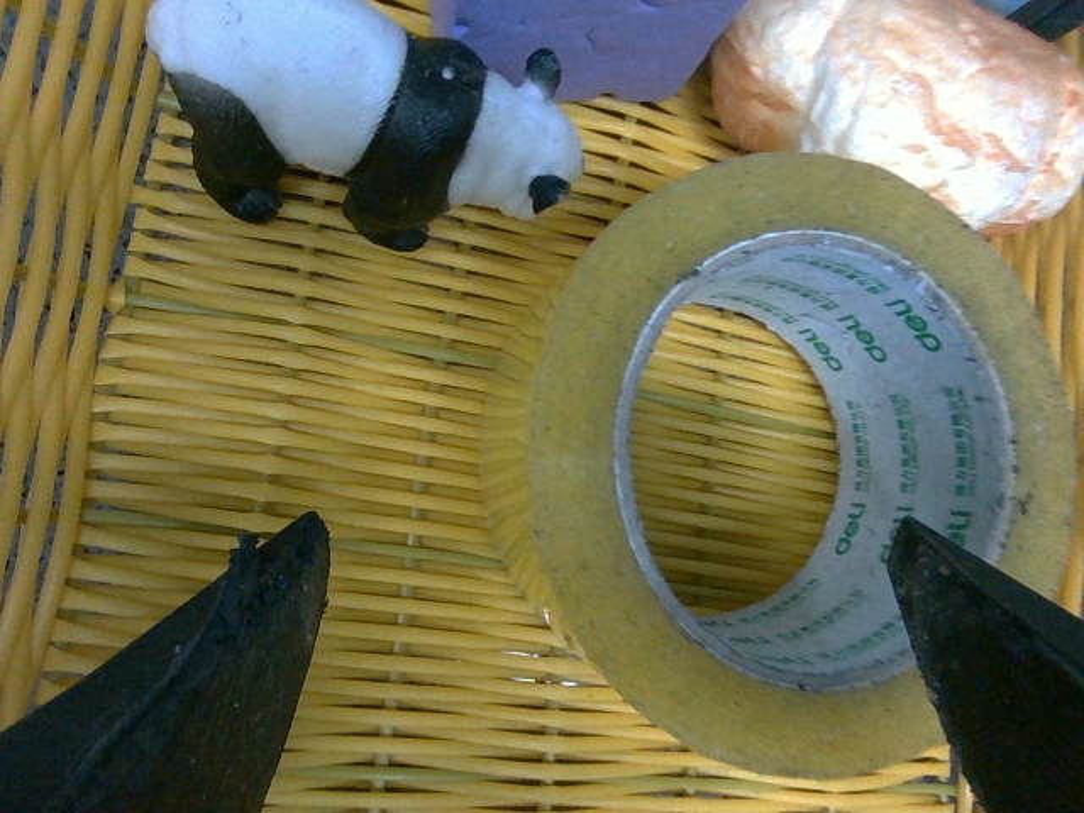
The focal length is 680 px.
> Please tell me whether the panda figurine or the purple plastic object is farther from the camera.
The purple plastic object lies farther out.
